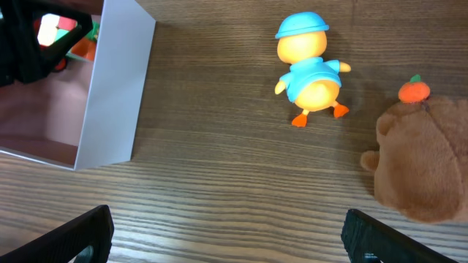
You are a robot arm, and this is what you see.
Measured left/right from the fingertips, the brown plush toy sits 15.3 cm to the right.
Depth-wise, along the approach, the brown plush toy lies in front of the fingers by 9.3 cm.
